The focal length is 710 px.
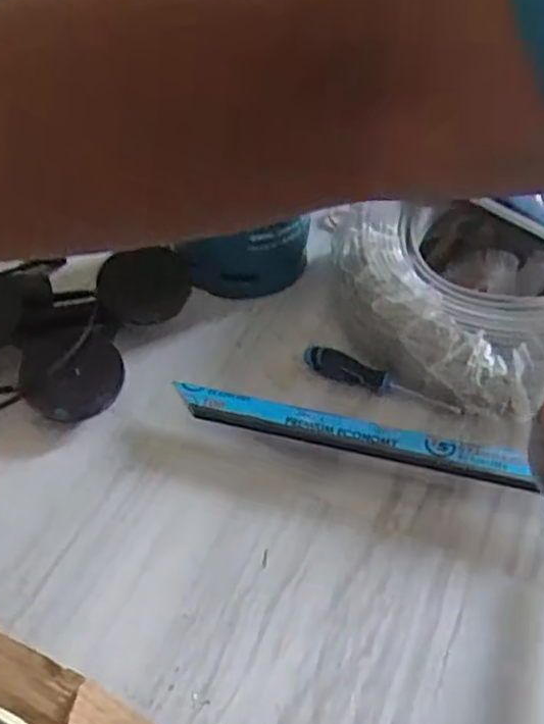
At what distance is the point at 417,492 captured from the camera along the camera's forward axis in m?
0.797

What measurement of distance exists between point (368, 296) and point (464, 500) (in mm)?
270

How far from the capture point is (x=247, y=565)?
705mm

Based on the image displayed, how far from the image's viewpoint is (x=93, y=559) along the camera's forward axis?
68.7 cm

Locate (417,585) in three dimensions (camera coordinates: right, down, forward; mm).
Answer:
(147, 226, 702)

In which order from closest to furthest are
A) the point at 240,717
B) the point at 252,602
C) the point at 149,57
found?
the point at 149,57
the point at 240,717
the point at 252,602

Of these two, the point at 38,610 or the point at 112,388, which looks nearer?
the point at 38,610

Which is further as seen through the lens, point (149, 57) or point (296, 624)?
point (296, 624)

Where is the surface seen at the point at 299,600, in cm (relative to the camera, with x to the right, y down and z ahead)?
(2.7, 23.4, 68.5)

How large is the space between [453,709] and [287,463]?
0.319 m

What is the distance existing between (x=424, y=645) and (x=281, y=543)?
0.170 metres

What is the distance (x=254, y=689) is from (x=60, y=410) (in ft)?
1.289

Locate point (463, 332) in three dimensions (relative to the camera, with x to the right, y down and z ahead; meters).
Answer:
(0.220, -0.033, 0.810)

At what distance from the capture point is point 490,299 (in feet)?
2.749

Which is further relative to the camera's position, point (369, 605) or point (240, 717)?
point (369, 605)

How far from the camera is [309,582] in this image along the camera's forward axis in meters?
0.697

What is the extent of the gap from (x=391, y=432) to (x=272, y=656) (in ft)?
0.885

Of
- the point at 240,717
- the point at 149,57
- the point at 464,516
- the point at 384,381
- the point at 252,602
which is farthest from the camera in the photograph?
the point at 384,381

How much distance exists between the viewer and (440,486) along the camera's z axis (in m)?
0.793

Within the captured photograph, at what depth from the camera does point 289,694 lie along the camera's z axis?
0.622m

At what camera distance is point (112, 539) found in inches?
27.50

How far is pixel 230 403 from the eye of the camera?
81.4cm

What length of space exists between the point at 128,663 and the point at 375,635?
23.3 cm
